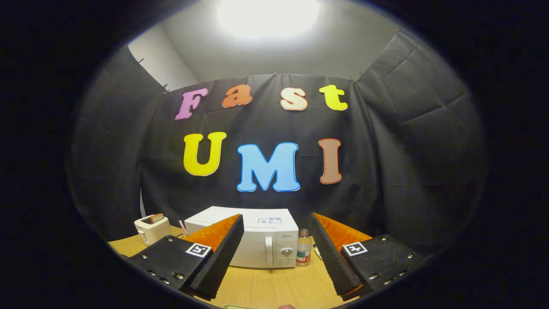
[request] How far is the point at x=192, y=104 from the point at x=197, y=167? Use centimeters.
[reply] 59 centimetres.
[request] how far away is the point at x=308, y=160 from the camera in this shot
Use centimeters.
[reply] 76 centimetres.
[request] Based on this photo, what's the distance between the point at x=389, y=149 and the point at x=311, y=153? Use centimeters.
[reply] 47 centimetres.
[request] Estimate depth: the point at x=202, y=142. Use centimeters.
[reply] 80 centimetres.
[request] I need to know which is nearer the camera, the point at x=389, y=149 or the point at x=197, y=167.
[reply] The point at x=389, y=149.
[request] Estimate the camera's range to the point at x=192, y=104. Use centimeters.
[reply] 87 centimetres.
